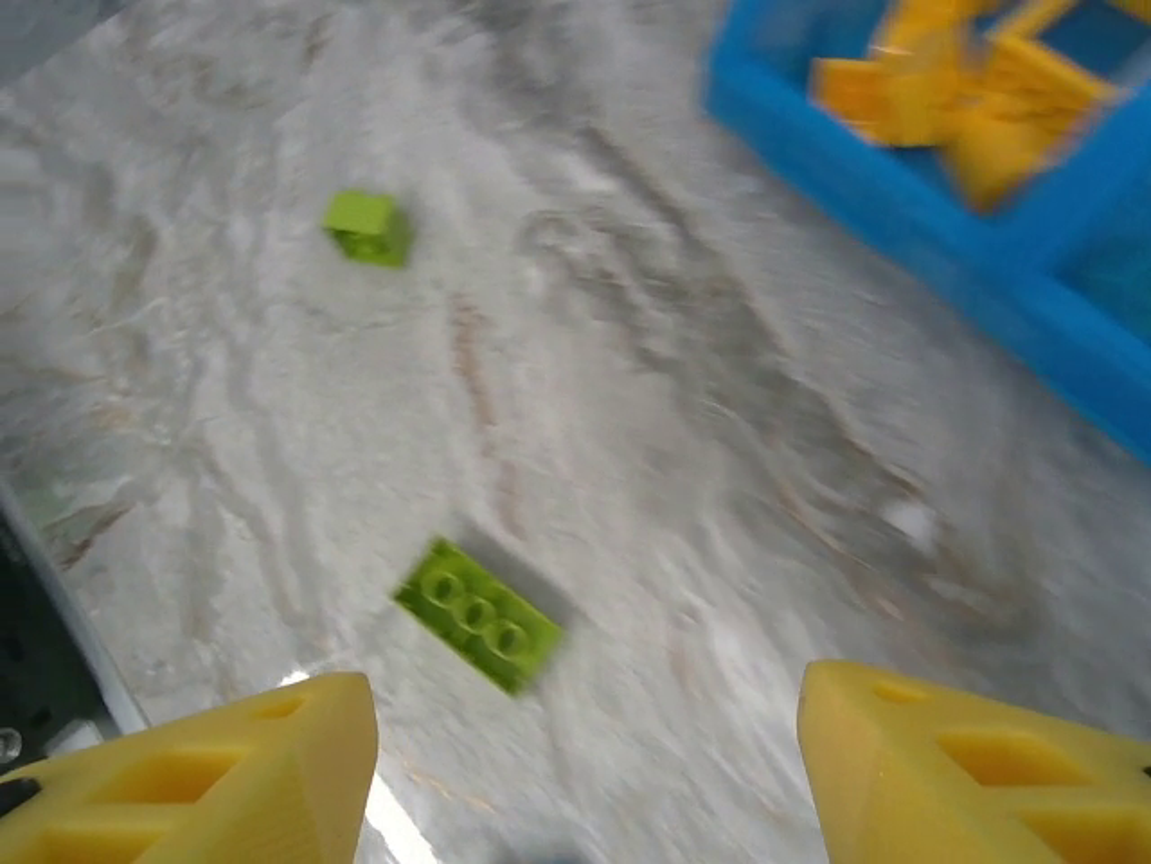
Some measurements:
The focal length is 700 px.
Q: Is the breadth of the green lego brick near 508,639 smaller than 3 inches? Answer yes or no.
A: yes
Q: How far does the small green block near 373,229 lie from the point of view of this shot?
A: 12.6 inches
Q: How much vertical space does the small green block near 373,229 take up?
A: 1.2 inches
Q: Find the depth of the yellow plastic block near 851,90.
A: 12.9 inches
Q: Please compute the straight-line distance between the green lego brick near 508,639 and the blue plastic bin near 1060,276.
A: 10.9 inches
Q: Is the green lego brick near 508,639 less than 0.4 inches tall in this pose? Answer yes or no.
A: no
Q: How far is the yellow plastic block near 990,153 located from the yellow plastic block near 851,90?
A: 2.7 inches
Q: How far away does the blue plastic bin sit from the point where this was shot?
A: 11.7 inches
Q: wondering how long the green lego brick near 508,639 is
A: 2.4 inches
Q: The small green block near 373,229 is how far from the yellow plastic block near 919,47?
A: 10.7 inches
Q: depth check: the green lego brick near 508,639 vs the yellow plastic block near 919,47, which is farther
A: the yellow plastic block
